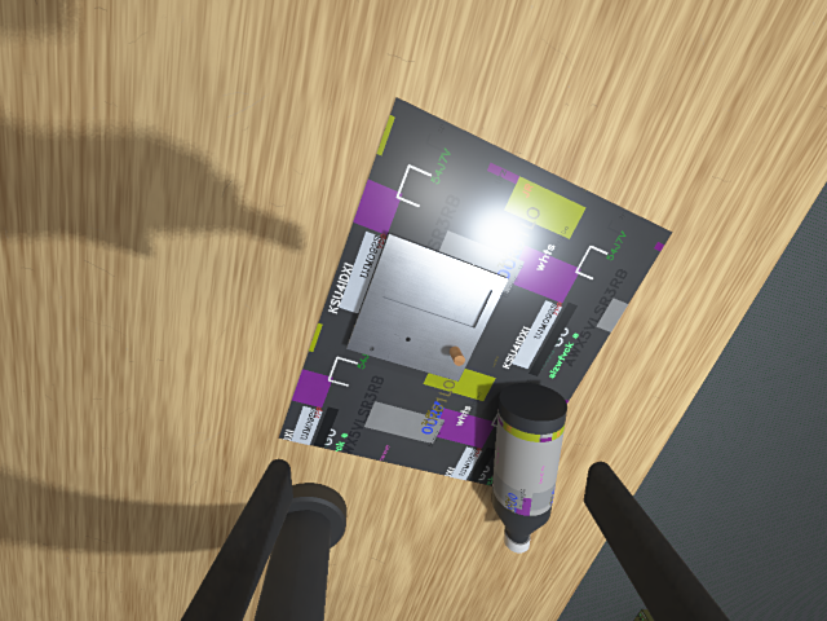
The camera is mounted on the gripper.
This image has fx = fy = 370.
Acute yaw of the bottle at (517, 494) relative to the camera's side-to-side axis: 89°
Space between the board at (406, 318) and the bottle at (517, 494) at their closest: 4.4 cm
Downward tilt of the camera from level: 68°
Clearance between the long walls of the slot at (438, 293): 4.1 cm
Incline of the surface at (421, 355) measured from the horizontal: 0°
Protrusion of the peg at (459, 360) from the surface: 2.0 cm
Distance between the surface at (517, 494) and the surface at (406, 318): 21.3 cm
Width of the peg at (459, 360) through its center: 1.1 cm
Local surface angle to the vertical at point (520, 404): 0°
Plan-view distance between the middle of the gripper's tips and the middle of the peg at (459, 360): 9.2 cm
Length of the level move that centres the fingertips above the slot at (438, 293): 4.4 cm
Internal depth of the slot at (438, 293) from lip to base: 0.4 cm
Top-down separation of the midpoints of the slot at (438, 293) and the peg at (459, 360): 6.2 cm
